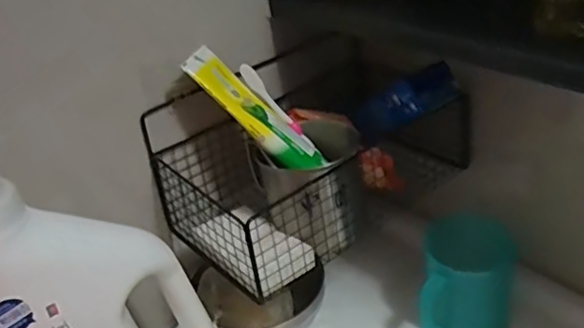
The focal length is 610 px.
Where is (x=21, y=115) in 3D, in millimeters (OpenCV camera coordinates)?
(-287, -52, 649)

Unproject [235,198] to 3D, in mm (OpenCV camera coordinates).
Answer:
(-59, 36, 637)

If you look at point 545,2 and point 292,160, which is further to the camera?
point 292,160

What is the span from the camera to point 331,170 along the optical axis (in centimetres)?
49.5

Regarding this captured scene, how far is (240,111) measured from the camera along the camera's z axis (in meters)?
0.528

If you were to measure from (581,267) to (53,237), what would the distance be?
50.7 cm

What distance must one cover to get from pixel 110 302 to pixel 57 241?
6.0 centimetres

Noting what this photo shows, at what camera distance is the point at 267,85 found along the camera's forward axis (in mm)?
610

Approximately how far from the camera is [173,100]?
0.547 m

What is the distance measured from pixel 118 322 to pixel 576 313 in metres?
0.442

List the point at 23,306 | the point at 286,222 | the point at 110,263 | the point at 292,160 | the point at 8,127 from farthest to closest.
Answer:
the point at 8,127
the point at 292,160
the point at 286,222
the point at 110,263
the point at 23,306

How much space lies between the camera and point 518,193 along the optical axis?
2.037 feet

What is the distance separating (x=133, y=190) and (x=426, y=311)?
0.484 metres

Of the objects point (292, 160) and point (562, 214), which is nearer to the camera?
point (292, 160)

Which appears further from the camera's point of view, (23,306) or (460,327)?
(460,327)

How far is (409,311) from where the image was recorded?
612 millimetres

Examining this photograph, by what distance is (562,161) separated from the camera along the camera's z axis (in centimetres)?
65.5

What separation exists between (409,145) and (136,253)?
283mm

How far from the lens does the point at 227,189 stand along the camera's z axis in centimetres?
62.6

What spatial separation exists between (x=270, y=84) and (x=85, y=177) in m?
0.328

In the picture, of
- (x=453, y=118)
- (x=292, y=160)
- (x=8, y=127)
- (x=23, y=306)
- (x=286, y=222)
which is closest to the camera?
(x=23, y=306)

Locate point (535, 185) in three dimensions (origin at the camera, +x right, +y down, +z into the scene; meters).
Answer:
(0.254, 0.022, 0.630)

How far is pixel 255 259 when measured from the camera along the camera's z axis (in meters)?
0.466
